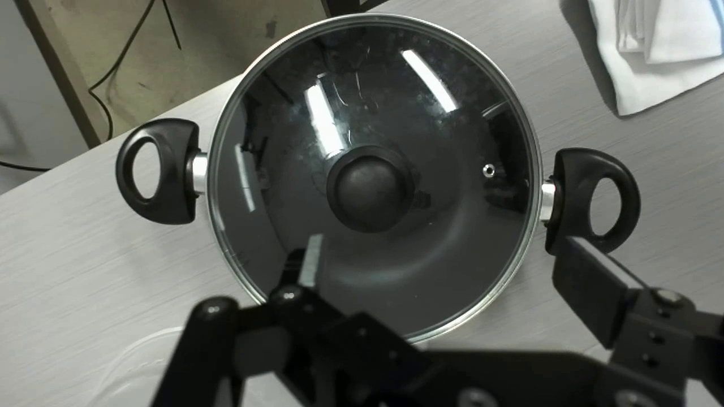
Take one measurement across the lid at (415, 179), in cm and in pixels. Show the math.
True span ≈ 25.3 cm
Edge pixels: (217, 129), (536, 211)
Span in the image = sqrt((536 - 217)^2 + (211 - 129)^2) = 329 px
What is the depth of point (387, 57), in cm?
30.9
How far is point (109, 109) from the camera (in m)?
1.403
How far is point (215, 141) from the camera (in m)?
0.330
